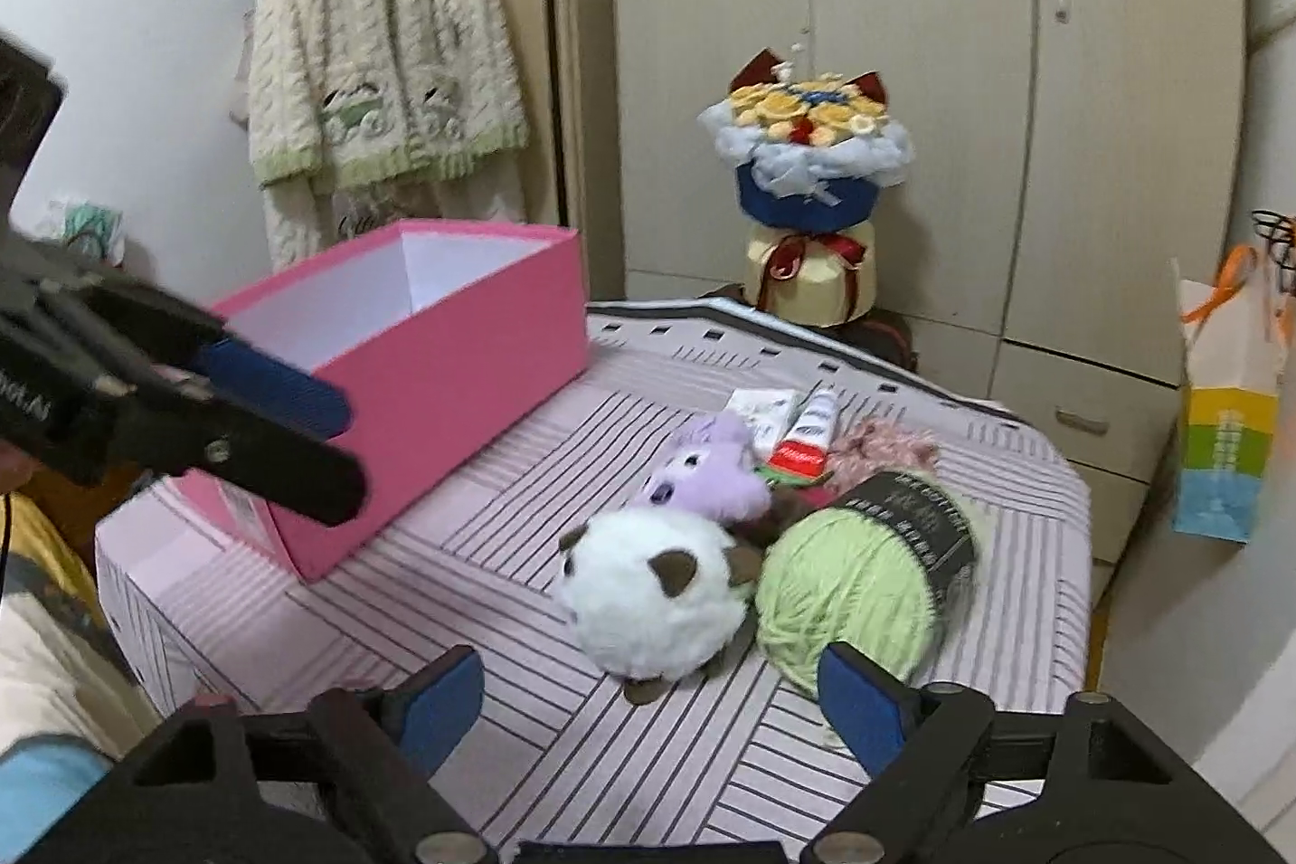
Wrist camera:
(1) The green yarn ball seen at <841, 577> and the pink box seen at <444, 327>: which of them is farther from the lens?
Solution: The pink box
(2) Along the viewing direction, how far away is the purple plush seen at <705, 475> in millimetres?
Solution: 329 millimeters
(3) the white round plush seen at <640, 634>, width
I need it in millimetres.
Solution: 78 millimeters
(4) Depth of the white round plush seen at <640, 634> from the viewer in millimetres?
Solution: 263 millimeters
